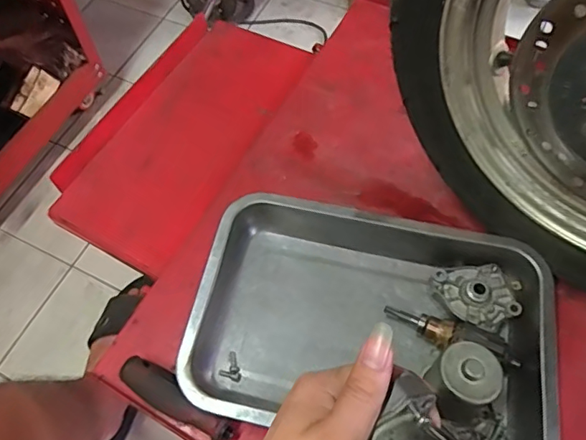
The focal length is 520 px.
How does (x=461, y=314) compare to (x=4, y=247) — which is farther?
(x=4, y=247)

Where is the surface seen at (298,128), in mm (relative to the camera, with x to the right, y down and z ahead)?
(6, -109, 615)

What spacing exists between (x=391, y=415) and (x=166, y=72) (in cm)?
53.9

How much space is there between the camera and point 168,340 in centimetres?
50.4

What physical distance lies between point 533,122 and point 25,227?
87.5 cm

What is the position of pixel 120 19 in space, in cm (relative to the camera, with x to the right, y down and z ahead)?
(-40.2, -46.5, 116.8)

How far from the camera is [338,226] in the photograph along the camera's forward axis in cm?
53.7

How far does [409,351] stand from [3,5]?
0.89 m

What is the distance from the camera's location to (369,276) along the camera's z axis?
52.8 centimetres

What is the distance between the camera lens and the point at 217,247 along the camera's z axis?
494 mm

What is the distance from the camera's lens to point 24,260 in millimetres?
898

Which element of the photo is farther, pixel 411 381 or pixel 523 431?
pixel 523 431

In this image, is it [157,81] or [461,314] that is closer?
[461,314]

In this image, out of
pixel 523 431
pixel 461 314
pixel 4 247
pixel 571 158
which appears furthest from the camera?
pixel 4 247

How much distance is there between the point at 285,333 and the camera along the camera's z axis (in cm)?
50.5

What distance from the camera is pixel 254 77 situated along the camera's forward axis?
0.67 metres

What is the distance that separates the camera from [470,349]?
425 millimetres

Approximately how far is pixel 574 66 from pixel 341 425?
0.903ft

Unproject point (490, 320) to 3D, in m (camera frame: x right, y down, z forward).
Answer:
(0.181, 0.092, 0.491)

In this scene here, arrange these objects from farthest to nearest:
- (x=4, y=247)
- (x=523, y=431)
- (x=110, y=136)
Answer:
(x=4, y=247)
(x=110, y=136)
(x=523, y=431)

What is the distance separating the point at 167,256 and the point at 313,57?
32.6 centimetres

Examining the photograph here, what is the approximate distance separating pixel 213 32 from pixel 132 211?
0.949ft

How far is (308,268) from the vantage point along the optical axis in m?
0.53
